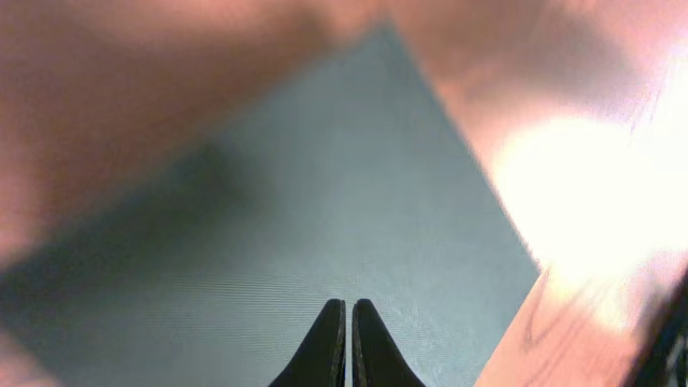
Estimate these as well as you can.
Input: Verify: the point at [603, 153] has smaller depth from the camera than the point at [161, 68].
A. No
B. Yes
Output: A
Input: Distance of the point at [481, 132] from the lens?
A. 155.8 cm
B. 71.2 cm
C. 32.5 cm
Output: C
Input: The point at [202, 216] further away than the point at [146, 36]?
A. Yes
B. No
Output: B
Input: Is it more than 10 cm from the camera to the point at [445, 154]?
A. No
B. Yes
Output: B
Input: How far does the point at [520, 321] lie from the point of view of this shot?
A. 17.0 cm
B. 8.8 cm
C. 63.0 cm
D. 32.7 cm
Output: D
Input: What is the Euclidean distance between the point at [445, 154] and the point at [161, 68]?
A. 17.5 cm
B. 31.3 cm
C. 55.8 cm
D. 99.6 cm
Output: A
Input: Kindly provide the distance between the point at [146, 36] and the point at [481, 132].
A. 16.6 cm
B. 27.5 cm
Output: B
